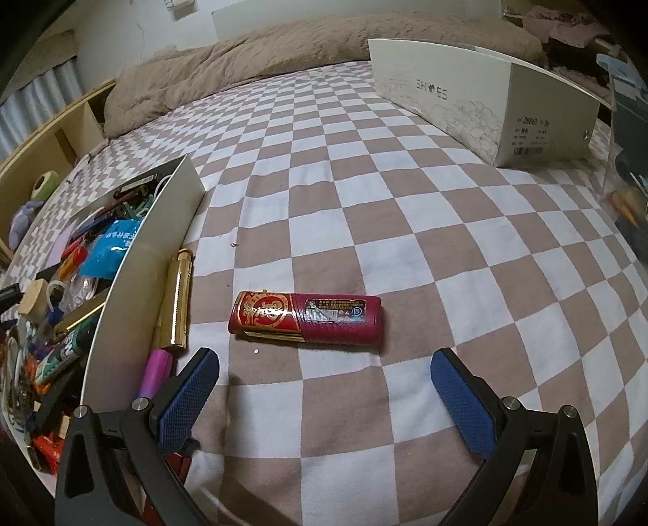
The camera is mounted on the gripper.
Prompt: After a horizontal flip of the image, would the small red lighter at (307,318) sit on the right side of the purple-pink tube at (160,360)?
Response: no

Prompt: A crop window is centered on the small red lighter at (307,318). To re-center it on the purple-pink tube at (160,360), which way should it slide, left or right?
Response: left

